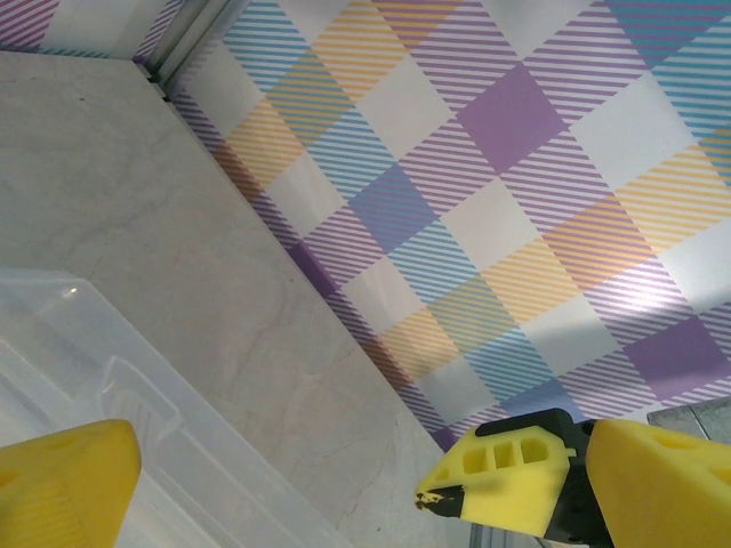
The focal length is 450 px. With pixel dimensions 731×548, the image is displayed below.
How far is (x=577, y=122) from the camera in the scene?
19.18 inches

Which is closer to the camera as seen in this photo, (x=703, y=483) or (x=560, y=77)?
(x=703, y=483)

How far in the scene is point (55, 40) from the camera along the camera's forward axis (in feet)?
1.476

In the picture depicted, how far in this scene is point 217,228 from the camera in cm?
49.2

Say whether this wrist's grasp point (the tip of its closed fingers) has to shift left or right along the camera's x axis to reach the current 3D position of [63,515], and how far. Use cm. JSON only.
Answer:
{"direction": "left", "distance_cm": 4.8}

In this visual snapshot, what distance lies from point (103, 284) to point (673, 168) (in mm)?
566

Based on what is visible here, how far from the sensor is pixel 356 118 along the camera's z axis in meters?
0.561

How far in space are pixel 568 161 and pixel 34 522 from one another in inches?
21.56

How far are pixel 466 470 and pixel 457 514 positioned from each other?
2.1cm

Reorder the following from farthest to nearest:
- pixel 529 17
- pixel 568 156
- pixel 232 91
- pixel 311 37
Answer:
pixel 232 91 > pixel 311 37 > pixel 568 156 > pixel 529 17

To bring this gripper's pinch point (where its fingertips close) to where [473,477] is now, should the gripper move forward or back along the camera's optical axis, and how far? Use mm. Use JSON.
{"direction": "forward", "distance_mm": 83}

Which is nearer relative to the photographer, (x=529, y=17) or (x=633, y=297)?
(x=529, y=17)

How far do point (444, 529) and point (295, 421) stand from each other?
0.784 feet

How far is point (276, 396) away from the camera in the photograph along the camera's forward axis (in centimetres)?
42.9

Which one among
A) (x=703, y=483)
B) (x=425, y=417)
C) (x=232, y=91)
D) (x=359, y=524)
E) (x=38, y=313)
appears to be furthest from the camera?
(x=425, y=417)

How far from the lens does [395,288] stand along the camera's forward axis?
2.044 feet

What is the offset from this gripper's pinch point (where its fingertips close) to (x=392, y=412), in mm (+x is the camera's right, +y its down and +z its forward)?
(41, 136, 465)

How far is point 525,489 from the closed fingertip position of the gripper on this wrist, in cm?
11.5

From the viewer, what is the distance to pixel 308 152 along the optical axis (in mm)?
597

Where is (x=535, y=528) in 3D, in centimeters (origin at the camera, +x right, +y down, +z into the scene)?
(7.5, 10.8, 19.0)

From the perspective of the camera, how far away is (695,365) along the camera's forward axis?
1.758 ft

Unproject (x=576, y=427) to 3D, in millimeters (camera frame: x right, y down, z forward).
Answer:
(85, 60, 175)

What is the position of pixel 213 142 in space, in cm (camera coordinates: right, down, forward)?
(-20.7, -19.0, 63.5)

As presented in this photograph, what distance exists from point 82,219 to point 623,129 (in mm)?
535

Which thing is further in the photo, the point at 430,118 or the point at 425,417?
the point at 425,417

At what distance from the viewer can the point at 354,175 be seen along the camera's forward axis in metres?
0.588

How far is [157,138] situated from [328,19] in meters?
0.245
